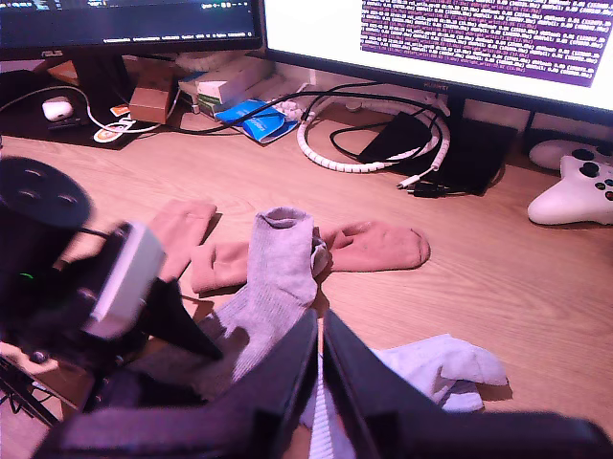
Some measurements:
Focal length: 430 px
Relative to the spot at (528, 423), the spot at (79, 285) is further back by 196 millimetres.
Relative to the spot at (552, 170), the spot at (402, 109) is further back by 119 millimetres.
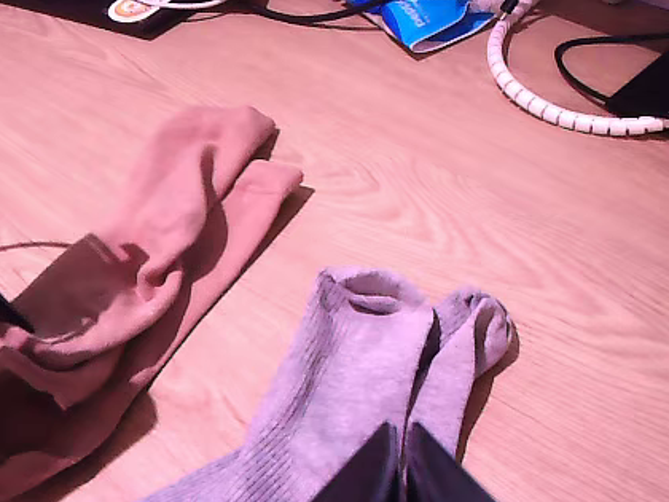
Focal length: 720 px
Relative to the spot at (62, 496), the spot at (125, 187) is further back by 145 millimetres.
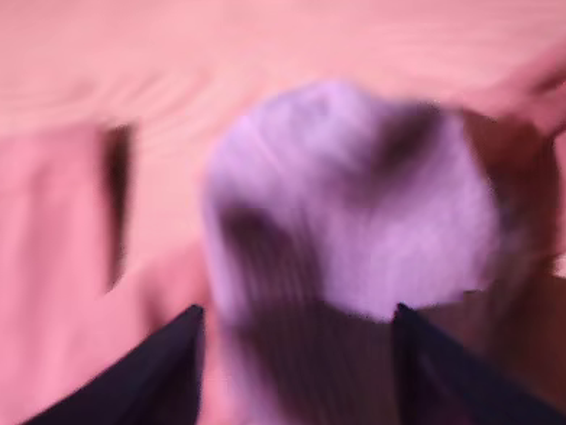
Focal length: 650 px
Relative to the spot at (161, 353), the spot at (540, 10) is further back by 109 millimetres.
